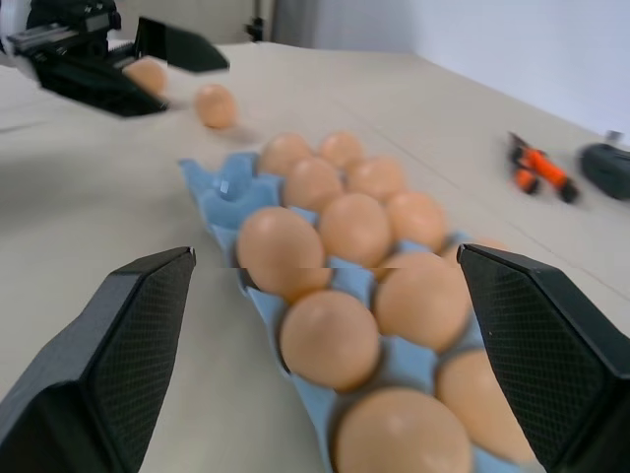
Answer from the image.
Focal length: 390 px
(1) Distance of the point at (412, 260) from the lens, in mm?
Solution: 192mm
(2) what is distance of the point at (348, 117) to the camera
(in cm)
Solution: 47.4cm
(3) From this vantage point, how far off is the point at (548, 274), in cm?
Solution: 7.2cm
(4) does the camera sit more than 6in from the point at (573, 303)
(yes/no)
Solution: no
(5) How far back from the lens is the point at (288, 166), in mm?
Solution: 269mm
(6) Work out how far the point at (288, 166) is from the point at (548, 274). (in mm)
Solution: 213mm
